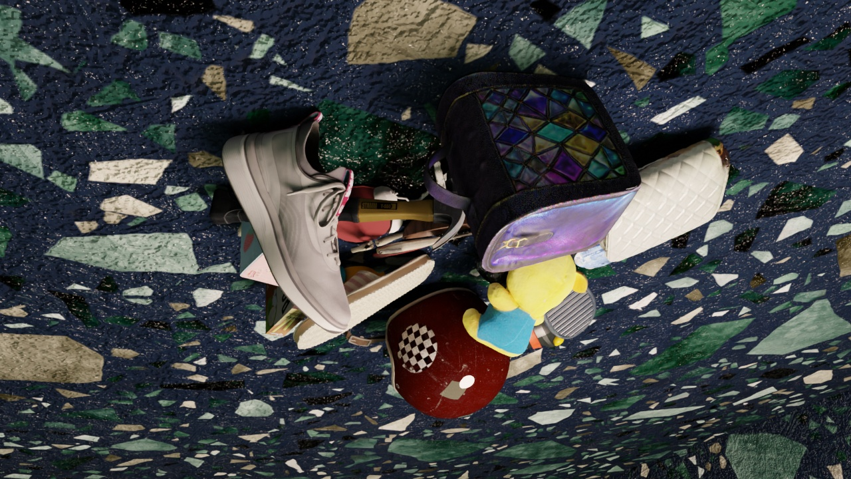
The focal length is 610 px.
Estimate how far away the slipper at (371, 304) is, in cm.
98.7
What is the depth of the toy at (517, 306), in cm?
98.9
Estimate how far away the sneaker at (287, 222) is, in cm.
72.1
